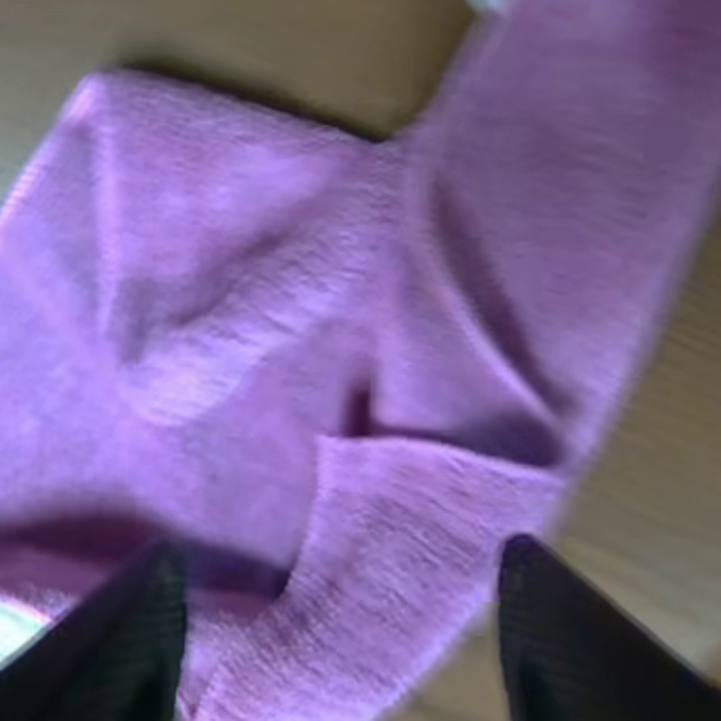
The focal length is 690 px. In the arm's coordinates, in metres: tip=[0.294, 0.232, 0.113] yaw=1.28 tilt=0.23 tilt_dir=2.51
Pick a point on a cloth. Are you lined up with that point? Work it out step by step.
Cloth: pixel (276, 353)
Where the gripper would land: (305, 368)
Gap right in the image ≈ -0.009 m
Gap up in the image ≈ 0.005 m
Image right, in the arm's axes = (cos(yaw), sin(yaw)) = (cos(1.28), sin(1.28)) = (0.287, 0.958)
Image up, in the arm's axes = (-sin(yaw), cos(yaw)) = (-0.958, 0.287)
Move = gap right * image right + gap up * image up = -0.009 * (0.287, 0.958) + 0.005 * (-0.958, 0.287) = (-0.007, -0.007) m
Target = tip + move = (0.294, 0.232) + (-0.007, -0.007) = (0.287, 0.225) m
Length of the move = sqrt((-0.007)^2 + (-0.007)^2) = 0.010 m
Lined up (within 0.02 m)? 0.010 < 0.02, so yes
